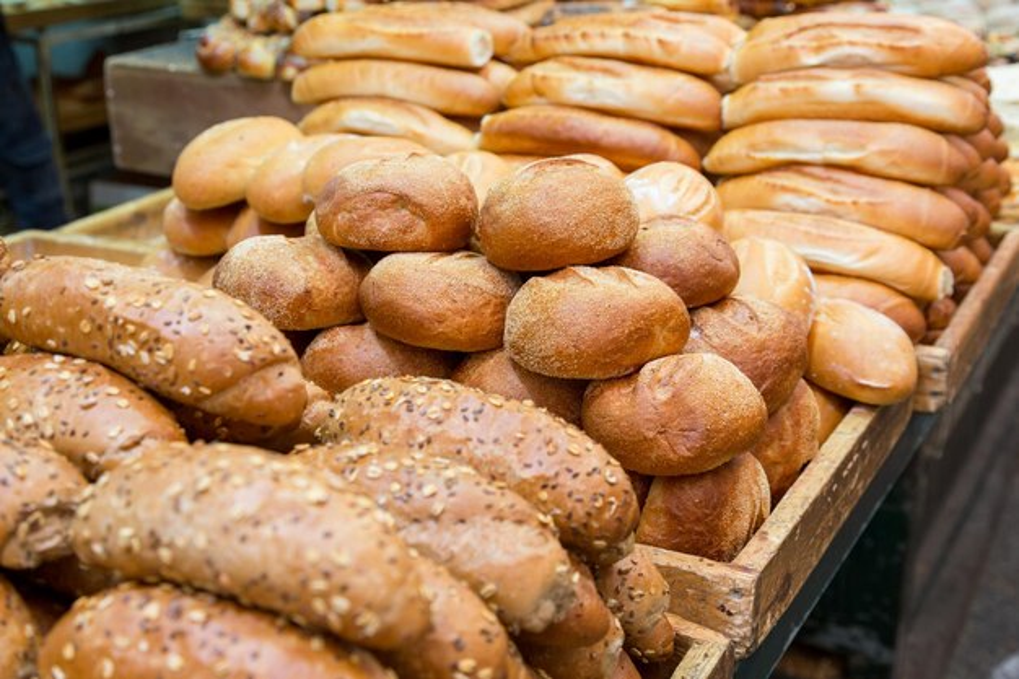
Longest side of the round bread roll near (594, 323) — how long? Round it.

Around 0.11m, longest side.

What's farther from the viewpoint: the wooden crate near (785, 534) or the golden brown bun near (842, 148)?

The more distant is the golden brown bun.

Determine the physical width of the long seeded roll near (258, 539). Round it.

Somewhere near 0.07m.

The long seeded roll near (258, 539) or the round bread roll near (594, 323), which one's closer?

The long seeded roll is closer.

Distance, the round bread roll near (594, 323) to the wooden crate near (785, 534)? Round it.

Straight line: 0.19m.

